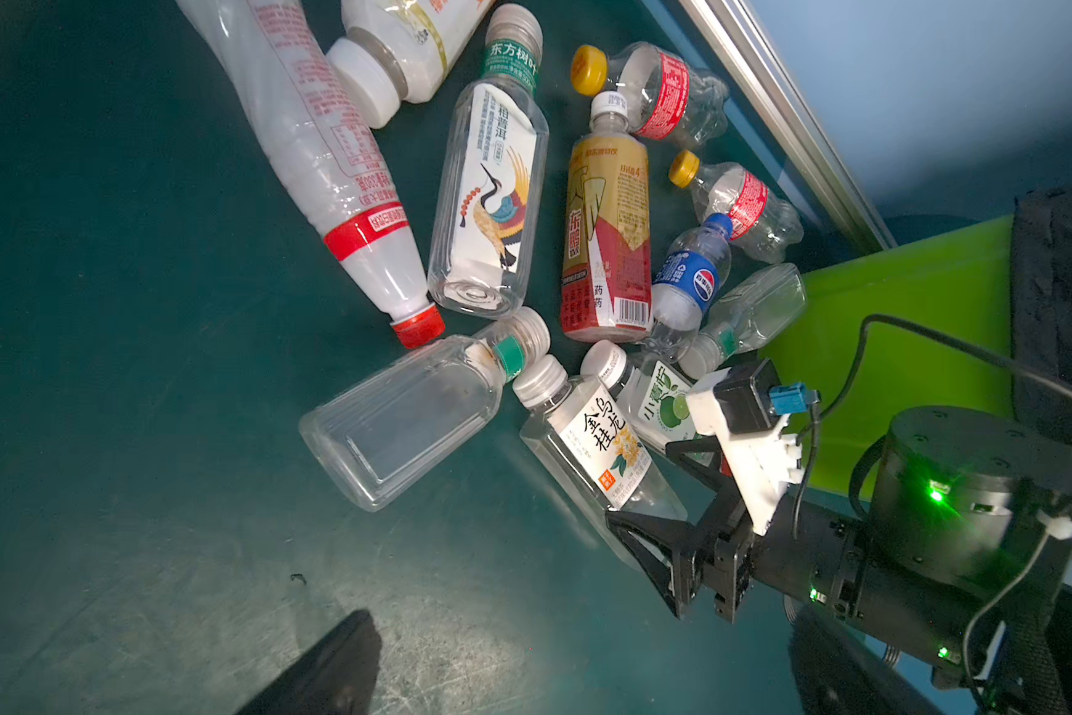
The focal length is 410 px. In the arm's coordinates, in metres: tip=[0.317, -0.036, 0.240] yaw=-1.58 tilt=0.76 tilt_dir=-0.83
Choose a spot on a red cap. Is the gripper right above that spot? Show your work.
Red cap: pixel (416, 330)
Where the gripper would land: (408, 478)
Gap right in the picture ≈ 0.010 m
Gap up in the picture ≈ 0.081 m
Picture right, in the arm's axes = (cos(yaw), sin(yaw)) = (cos(-1.58), sin(-1.58)) = (-0.009, -1.000)
Picture up, in the arm's axes = (-sin(yaw), cos(yaw)) = (1.000, -0.009)
Move = gap right · picture right + gap up · picture up = 0.010 · (-0.009, -1.000) + 0.081 · (1.000, -0.009) = (0.081, -0.011) m
Goal = tip + move = (0.317, -0.036) + (0.081, -0.011) = (0.398, -0.047) m
Length of the move = √(0.081² + (-0.011)²) = 0.082 m
Lined up (within 0.02 m)? 0.082 ≥ 0.02, so no
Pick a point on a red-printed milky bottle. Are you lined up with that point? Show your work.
Red-printed milky bottle: pixel (314, 135)
Where the gripper would land: (408, 478)
Gap right in the picture ≈ -0.047 m
Gap up in the picture ≈ 0.169 m
Picture right, in the arm's axes = (cos(yaw), sin(yaw)) = (cos(-1.58), sin(-1.58)) = (-0.009, -1.000)
Picture up, in the arm's axes = (-sin(yaw), cos(yaw)) = (1.000, -0.009)
Move = gap right · picture right + gap up · picture up = -0.047 · (-0.009, -1.000) + 0.169 · (1.000, -0.009) = (0.169, 0.045) m
Goal = tip + move = (0.317, -0.036) + (0.169, 0.045) = (0.486, 0.009) m
Length of the move = √(0.169² + 0.045²) = 0.175 m
Lined up (within 0.02 m)? 0.175 ≥ 0.02, so no
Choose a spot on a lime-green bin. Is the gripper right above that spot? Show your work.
Lime-green bin: pixel (938, 281)
Where the gripper would land: (408, 478)
Gap right in the picture ≈ 0.404 m
Gap up in the picture ≈ 0.134 m
Picture right, in the arm's axes = (cos(yaw), sin(yaw)) = (cos(-1.58), sin(-1.58)) = (-0.009, -1.000)
Picture up, in the arm's axes = (-sin(yaw), cos(yaw)) = (1.000, -0.009)
Move = gap right · picture right + gap up · picture up = 0.404 · (-0.009, -1.000) + 0.134 · (1.000, -0.009) = (0.130, -0.405) m
Goal = tip + move = (0.317, -0.036) + (0.130, -0.405) = (0.447, -0.441) m
Length of the move = √(0.130² + (-0.405)²) = 0.425 m
Lined up (within 0.02 m)? 0.425 ≥ 0.02, so no
